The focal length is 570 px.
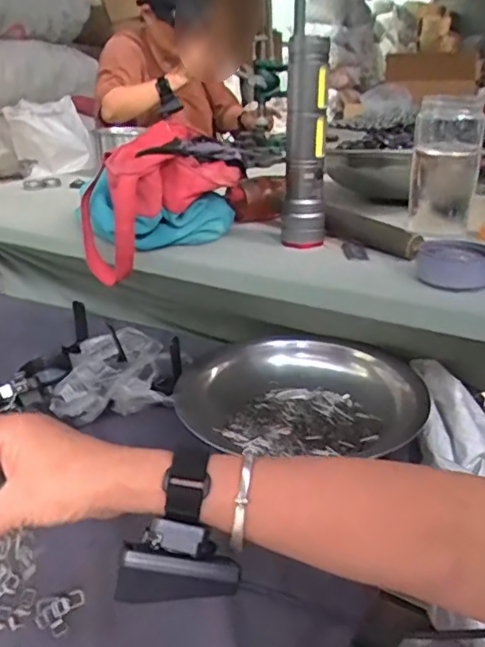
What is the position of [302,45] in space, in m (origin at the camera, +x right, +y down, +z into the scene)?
(0.060, -0.277, 0.564)

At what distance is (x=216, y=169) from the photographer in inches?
23.60

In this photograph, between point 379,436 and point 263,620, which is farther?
point 379,436

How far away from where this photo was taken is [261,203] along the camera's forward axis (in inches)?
28.56

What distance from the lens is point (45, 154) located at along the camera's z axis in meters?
2.500

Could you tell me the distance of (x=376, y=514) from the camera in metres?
0.332

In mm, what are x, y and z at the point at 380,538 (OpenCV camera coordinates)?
(80, 125, 333)

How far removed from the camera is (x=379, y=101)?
2103 millimetres

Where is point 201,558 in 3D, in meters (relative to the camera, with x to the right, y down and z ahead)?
(-0.023, 0.135, 0.329)

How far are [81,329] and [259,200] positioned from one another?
0.296m

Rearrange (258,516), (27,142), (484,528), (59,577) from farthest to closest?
(27,142)
(59,577)
(258,516)
(484,528)

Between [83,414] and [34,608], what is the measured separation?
0.230 meters

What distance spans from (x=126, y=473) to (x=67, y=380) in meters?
0.346

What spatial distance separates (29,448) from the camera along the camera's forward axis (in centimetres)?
35.2

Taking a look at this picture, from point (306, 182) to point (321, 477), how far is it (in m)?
0.371

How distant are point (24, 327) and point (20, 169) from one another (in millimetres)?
2048

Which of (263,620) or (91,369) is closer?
(263,620)

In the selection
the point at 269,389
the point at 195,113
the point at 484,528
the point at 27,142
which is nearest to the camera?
the point at 484,528

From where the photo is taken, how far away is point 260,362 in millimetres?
694

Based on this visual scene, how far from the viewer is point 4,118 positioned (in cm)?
251.3

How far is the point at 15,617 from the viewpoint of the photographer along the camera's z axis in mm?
425

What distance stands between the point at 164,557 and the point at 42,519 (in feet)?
0.260

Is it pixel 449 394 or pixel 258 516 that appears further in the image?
pixel 449 394
